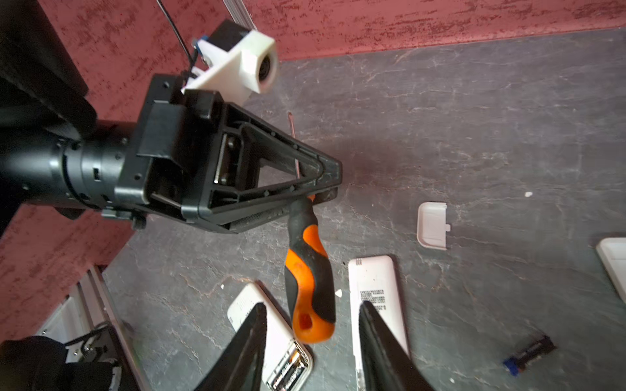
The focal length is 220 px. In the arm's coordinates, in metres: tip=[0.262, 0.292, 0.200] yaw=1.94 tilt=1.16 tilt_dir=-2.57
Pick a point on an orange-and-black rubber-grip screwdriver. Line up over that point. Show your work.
Orange-and-black rubber-grip screwdriver: pixel (306, 270)
Spot straight below the gripper: (314, 319)
Offset right in the picture ~ -0.002 m
Offset up in the picture ~ 0.019 m
Picture right, in the arm's axes = (cos(yaw), sin(yaw)) = (cos(1.94), sin(1.94)) = (-0.361, 0.933)
Picture up, in the arm's axes = (-sin(yaw), cos(yaw)) = (-0.933, -0.361)
Move = offset right * picture right + offset up * picture up = -0.002 * (-0.361, 0.933) + 0.019 * (-0.933, -0.361) = (-0.017, -0.009) m
Goal = tip + move = (0.262, 0.292) + (-0.017, -0.009) = (0.245, 0.283) m
Length of the move = sqrt((-0.017)**2 + (-0.009)**2) = 0.019 m
Already lined up (within 0.02 m)? 0.019 < 0.02, so yes
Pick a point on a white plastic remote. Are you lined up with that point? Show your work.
White plastic remote: pixel (244, 301)
Spot straight below the gripper: (314, 319)
Offset right in the picture ~ -0.175 m
Offset up in the picture ~ 0.053 m
Picture right, in the arm's axes = (cos(yaw), sin(yaw)) = (cos(1.94), sin(1.94)) = (-0.361, 0.933)
Picture up, in the arm's axes = (-sin(yaw), cos(yaw)) = (-0.933, -0.361)
Move = offset right * picture right + offset up * picture up = -0.175 * (-0.361, 0.933) + 0.053 * (-0.933, -0.361) = (0.014, -0.182) m
Goal = tip + move = (0.262, 0.292) + (0.014, -0.182) = (0.276, 0.110) m
Length of the move = sqrt(0.014**2 + (-0.182)**2) = 0.183 m
Lined up (within 0.02 m)? 0.183 >= 0.02, so no
